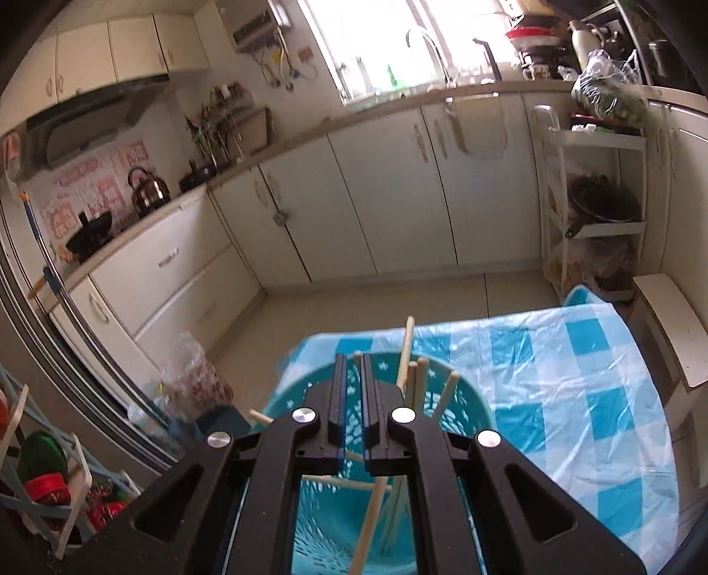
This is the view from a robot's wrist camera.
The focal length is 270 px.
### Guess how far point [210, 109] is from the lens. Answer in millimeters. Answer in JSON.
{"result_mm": 1325}

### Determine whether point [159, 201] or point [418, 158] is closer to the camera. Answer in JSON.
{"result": "point [418, 158]"}

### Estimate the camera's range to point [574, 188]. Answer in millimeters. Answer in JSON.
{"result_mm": 630}

